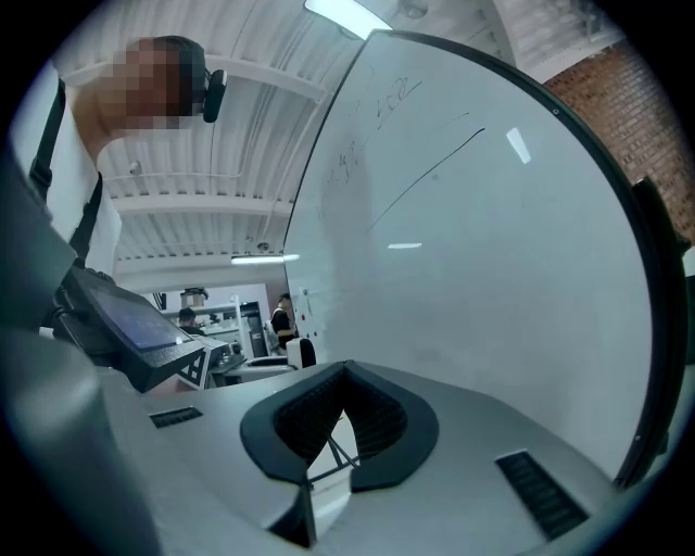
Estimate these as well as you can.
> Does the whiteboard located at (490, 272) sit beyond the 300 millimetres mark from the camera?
nope
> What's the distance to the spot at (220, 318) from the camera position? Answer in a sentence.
The camera sees the spot at (220, 318) at a depth of 2875 millimetres.
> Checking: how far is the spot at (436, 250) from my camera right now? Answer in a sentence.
The camera is separated from the spot at (436, 250) by 204 millimetres.
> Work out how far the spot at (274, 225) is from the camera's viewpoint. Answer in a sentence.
The estimated depth of the spot at (274, 225) from the camera is 2766 millimetres.
